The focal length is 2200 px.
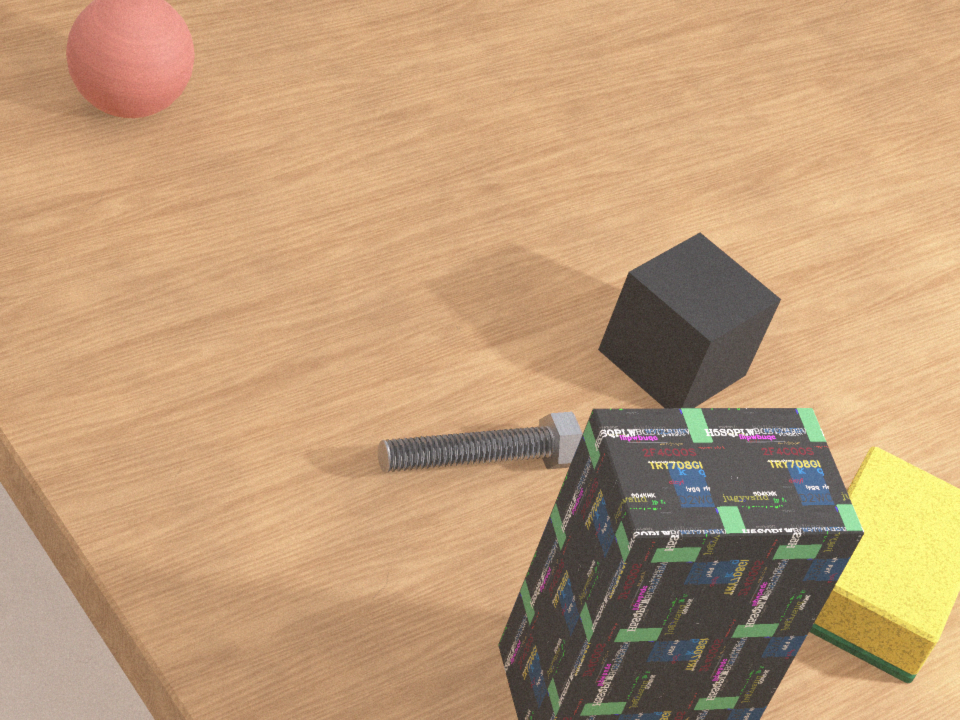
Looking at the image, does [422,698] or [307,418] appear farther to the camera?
[307,418]

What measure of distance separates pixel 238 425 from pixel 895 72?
544mm

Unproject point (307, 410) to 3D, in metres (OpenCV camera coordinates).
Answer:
(-0.083, 0.024, 1.056)

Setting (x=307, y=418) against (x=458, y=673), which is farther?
(x=307, y=418)

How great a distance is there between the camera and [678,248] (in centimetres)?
111.5

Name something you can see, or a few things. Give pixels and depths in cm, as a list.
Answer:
- bolt [487,446]: 104.4 cm
- ball [130,56]: 112.4 cm

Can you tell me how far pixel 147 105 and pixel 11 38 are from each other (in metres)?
0.11

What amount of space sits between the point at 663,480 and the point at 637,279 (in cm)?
25.3

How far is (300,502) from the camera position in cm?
101.4

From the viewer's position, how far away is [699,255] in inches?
43.92

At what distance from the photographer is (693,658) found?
2.959 feet

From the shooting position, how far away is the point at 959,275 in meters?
1.25

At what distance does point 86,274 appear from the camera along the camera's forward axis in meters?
1.08

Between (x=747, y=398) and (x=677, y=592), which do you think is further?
(x=747, y=398)

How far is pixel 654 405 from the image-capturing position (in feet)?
3.66

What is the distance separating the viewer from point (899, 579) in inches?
40.20

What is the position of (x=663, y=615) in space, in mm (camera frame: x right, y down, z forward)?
(73, 102, 874)

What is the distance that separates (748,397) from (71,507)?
35.9cm
